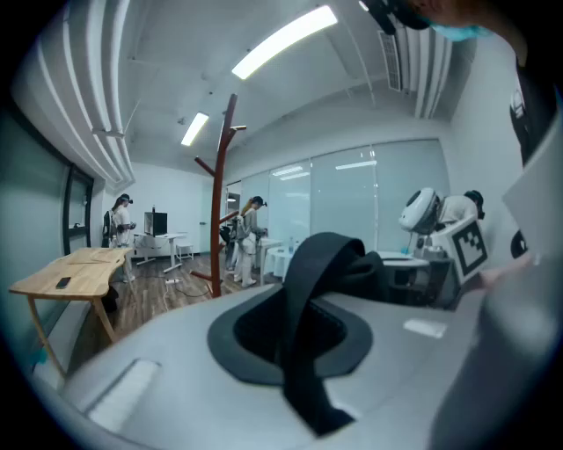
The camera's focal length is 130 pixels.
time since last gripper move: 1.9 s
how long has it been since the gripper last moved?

1.9 seconds

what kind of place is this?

it looks like an indoor office or lab room with glass panels, desks and a few people working.

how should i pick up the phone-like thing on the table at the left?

grip it gently by its edges and lift it straight up so you don't scratch or drop it.

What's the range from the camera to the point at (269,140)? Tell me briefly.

Maybe 3.13 m.

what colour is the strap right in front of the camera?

black

